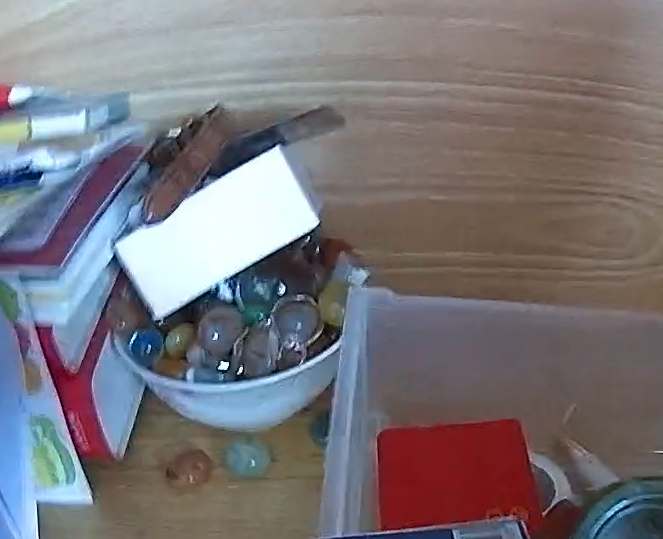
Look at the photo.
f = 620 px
How much distance separates the camera from pixel [124, 446]? I need it in centimetres. Tell me briefly. The distance between the lens and pixel [124, 446] is 24.6 centimetres.
How much distance separates the camera from pixel [508, 31]? I need it in centimetres. Tell me briefly. The distance between the lens and pixel [508, 31] is 25.2 centimetres.
How much distance separates the camera from pixel [228, 189]? I need it in centimetres. Tell me briefly. The distance between the lens and pixel [228, 189] is 21.7 centimetres.
How much distance separates the camera from pixel [443, 392]? I need it in centimetres. Tell me briefly. The distance between the lens and pixel [443, 392] is 22.9 centimetres.
How much distance separates the camera from pixel [228, 538]? I need it in centimetres. Tell me briefly. The distance between the lens and pixel [228, 538] is 21.6 centimetres.
